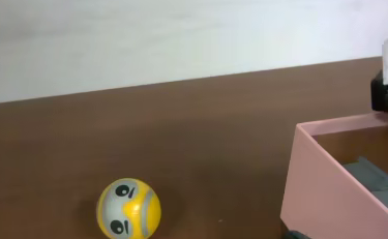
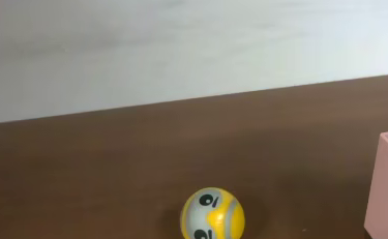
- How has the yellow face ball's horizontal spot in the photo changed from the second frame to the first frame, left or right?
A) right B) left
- B) left
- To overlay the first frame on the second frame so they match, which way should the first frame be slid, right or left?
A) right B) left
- A) right
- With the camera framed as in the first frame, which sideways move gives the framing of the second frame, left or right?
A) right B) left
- B) left
